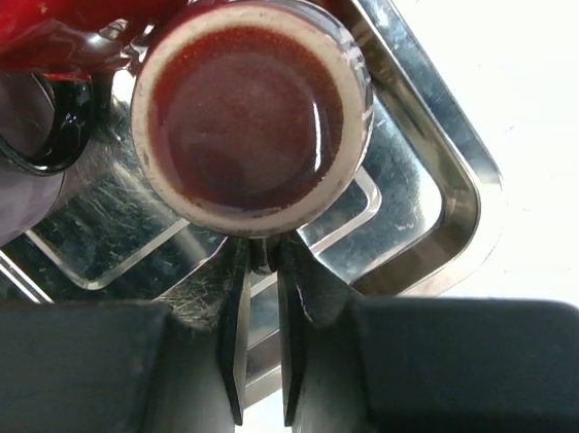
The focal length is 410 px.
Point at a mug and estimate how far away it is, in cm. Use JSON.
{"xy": [250, 104], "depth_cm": 7.2}
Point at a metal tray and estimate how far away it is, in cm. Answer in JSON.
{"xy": [415, 222], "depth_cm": 16.6}
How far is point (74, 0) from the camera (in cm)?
7.5
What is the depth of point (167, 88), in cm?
7.2
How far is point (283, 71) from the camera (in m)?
0.070
